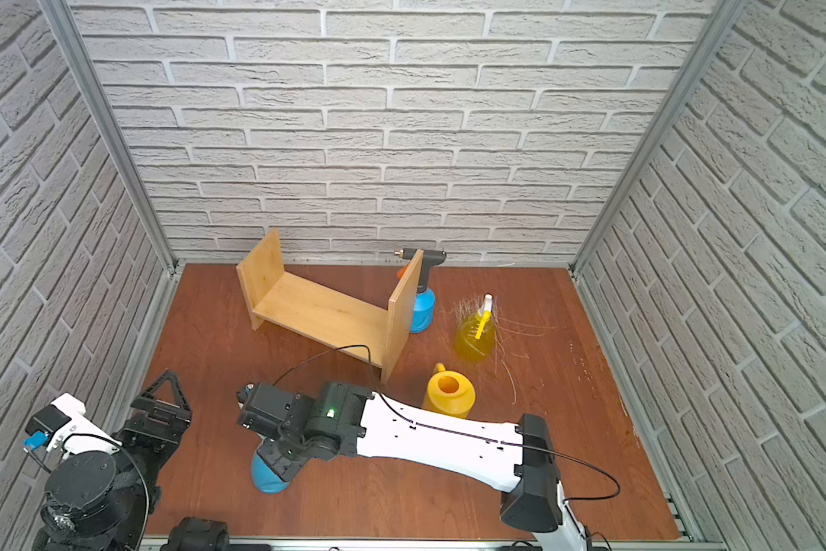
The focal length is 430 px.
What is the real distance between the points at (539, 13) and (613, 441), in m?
0.856
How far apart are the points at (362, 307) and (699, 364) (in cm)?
69.1
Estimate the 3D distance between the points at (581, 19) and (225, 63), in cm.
68.1
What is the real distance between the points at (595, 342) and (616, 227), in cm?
30.4
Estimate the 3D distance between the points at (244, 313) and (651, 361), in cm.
94.6
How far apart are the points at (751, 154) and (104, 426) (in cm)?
136.3
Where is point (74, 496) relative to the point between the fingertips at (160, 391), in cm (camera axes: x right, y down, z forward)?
2.5, 4.6, -21.6
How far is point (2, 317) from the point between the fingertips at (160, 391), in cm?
31.0
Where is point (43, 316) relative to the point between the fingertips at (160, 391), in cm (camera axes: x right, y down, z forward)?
-28.4, -9.8, 17.5
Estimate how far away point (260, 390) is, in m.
0.533
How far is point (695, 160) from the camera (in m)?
0.848
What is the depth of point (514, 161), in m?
1.020
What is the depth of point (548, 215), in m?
1.143
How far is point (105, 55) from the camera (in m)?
0.841
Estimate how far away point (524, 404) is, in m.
0.962
